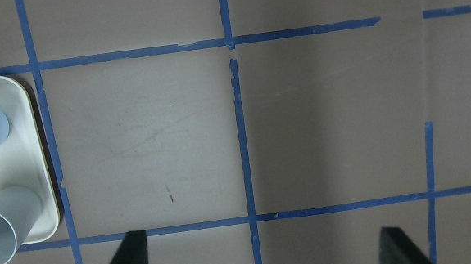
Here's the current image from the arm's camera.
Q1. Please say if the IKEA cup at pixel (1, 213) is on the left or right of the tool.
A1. left

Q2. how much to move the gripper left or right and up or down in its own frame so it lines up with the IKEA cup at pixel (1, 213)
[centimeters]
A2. 26.8 left, 9.5 down

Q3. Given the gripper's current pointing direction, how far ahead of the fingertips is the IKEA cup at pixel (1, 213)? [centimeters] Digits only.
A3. 25.1

